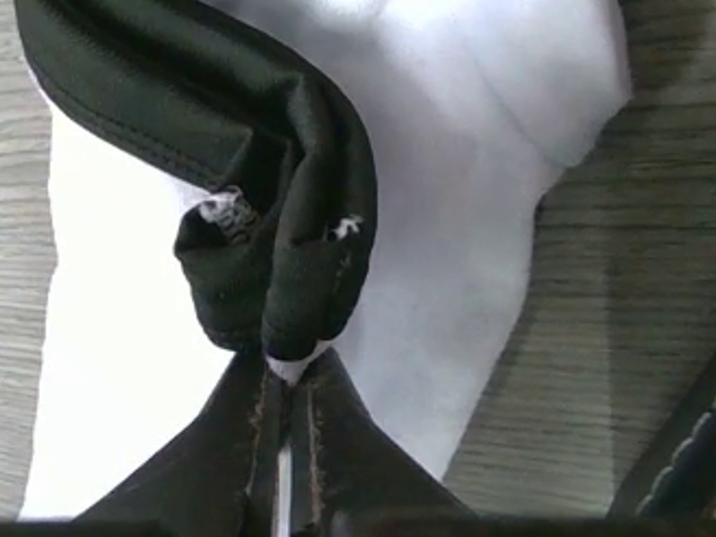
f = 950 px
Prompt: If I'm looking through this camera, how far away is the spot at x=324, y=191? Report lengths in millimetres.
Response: around 131 mm

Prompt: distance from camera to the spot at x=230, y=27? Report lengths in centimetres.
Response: around 13.6 cm

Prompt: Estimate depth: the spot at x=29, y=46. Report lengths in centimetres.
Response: around 14.6 cm

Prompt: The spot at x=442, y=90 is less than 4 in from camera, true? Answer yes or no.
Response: no

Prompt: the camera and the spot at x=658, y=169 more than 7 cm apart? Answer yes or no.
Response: yes

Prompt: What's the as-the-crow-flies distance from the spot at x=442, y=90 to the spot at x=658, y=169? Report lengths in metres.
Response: around 0.035 m

